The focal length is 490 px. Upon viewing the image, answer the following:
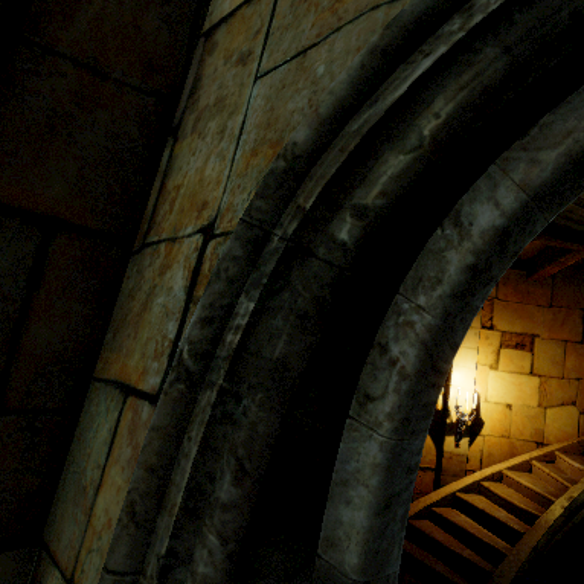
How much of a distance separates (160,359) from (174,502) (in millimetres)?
445

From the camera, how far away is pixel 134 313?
5.11ft

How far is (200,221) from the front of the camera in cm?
138

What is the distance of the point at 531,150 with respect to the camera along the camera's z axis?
876mm

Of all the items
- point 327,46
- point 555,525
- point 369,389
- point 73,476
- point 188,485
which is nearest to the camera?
point 188,485

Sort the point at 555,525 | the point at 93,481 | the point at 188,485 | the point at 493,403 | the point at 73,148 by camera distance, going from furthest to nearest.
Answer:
1. the point at 493,403
2. the point at 555,525
3. the point at 73,148
4. the point at 93,481
5. the point at 188,485

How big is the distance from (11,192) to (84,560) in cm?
105

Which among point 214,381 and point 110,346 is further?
point 110,346

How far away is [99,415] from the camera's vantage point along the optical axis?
153cm

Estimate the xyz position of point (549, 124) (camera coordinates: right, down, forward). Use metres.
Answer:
(0.49, -0.32, 0.86)

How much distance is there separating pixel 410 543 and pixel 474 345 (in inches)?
136

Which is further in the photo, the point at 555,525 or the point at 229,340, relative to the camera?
the point at 555,525

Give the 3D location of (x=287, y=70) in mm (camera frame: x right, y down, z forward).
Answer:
(-6, -565, 1251)

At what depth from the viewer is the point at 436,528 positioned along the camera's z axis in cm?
738

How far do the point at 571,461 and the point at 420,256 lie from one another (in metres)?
7.64

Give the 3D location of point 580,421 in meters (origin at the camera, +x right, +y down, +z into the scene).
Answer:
(5.20, 2.34, 8.18)

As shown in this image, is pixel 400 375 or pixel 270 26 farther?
pixel 270 26

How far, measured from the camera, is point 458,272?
0.93 meters

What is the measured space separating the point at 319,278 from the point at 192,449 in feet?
1.30

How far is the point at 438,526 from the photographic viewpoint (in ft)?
24.5

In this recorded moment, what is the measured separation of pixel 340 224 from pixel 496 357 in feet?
28.6

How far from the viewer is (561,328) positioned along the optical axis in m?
8.54

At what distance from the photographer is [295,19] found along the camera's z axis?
1.31 meters
